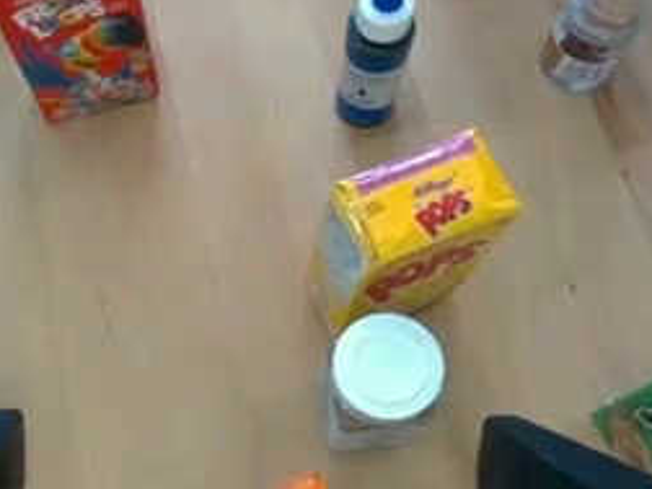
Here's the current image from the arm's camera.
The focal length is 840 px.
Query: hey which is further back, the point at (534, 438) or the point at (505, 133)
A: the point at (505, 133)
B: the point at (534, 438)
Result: A
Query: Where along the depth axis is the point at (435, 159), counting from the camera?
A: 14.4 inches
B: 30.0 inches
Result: A
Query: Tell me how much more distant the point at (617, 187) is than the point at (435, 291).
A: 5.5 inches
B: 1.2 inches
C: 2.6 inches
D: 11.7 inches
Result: C
